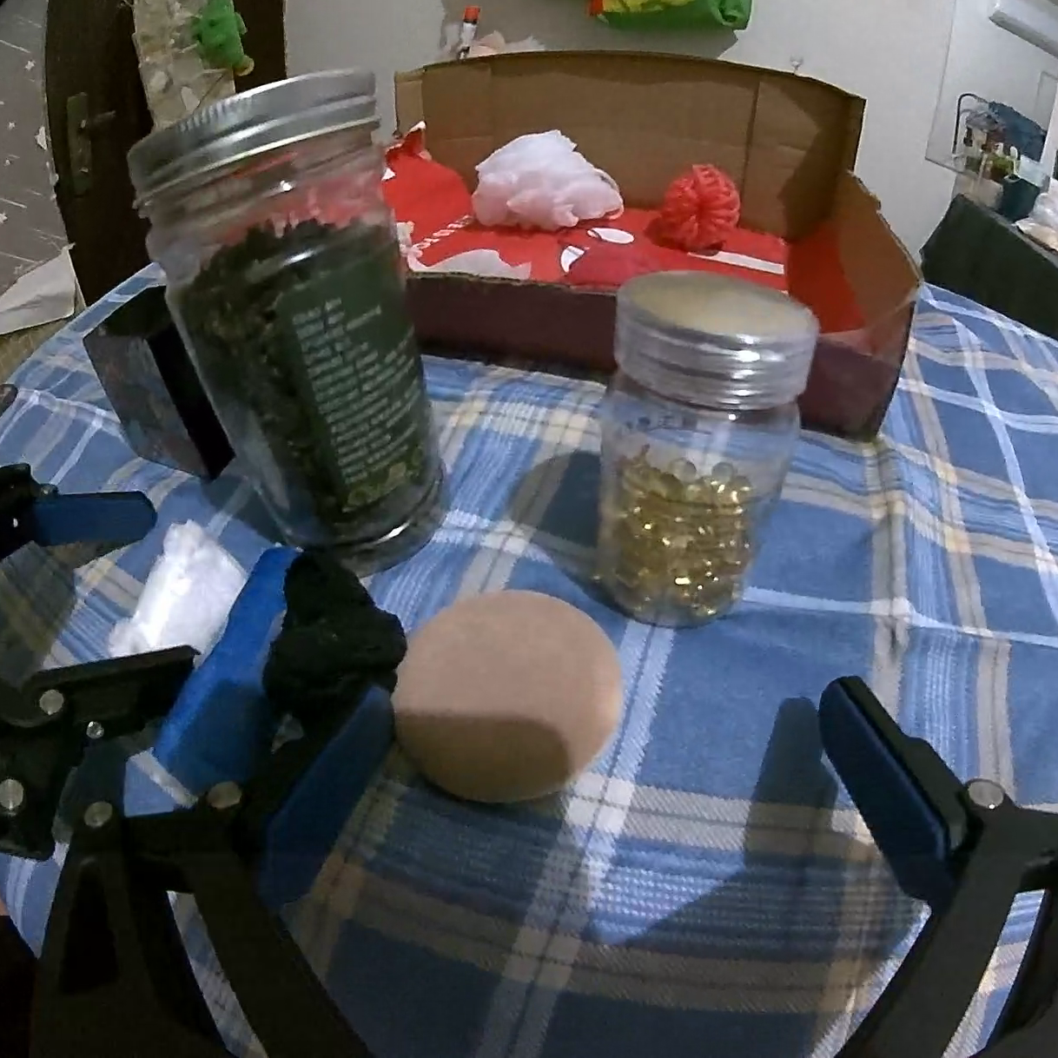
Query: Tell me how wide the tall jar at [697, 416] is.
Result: 4 cm
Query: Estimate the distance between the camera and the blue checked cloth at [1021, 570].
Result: 15 cm
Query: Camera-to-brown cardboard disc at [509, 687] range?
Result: 11 cm
